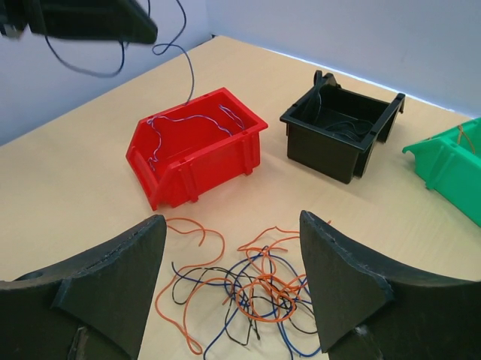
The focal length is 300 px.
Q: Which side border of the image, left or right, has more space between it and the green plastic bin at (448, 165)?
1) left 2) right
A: 1
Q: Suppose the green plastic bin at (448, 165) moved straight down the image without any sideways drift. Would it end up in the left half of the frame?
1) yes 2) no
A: 2
